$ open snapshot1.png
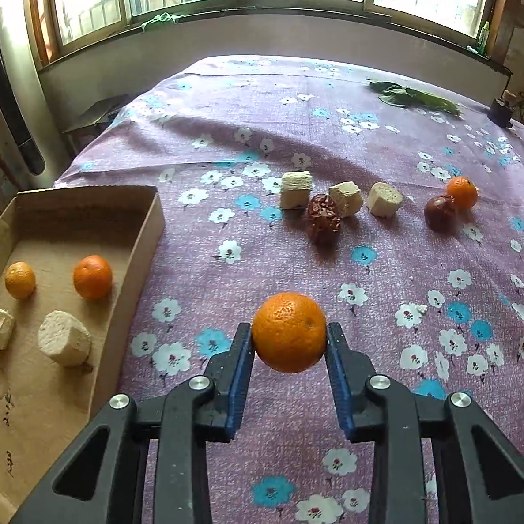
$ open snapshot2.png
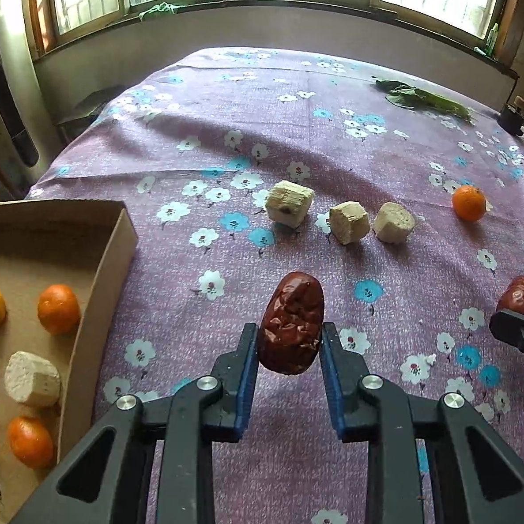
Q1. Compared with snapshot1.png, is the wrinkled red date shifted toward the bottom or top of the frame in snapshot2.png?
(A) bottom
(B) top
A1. (A) bottom

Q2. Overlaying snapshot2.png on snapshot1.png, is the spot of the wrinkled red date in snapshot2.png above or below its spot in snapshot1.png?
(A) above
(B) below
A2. (B) below

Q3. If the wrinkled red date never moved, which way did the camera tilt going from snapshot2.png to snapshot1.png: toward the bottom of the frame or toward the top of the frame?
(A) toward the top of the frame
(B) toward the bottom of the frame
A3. (B) toward the bottom of the frame

